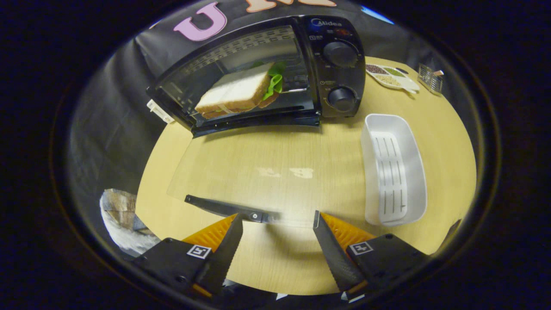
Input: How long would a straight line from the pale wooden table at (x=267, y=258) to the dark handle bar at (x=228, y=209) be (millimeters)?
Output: About 99 mm.
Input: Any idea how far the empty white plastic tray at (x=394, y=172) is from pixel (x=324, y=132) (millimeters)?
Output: About 126 mm.
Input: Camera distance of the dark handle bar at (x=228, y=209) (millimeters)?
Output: About 160 mm.
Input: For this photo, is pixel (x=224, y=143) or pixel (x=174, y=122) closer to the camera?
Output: Pixel (x=224, y=143).
